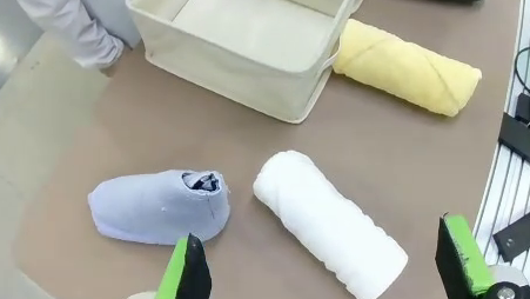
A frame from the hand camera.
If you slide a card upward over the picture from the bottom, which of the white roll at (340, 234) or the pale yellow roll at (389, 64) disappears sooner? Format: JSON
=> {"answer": "the white roll"}
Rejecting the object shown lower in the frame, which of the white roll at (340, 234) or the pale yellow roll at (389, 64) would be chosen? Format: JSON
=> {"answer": "the pale yellow roll"}
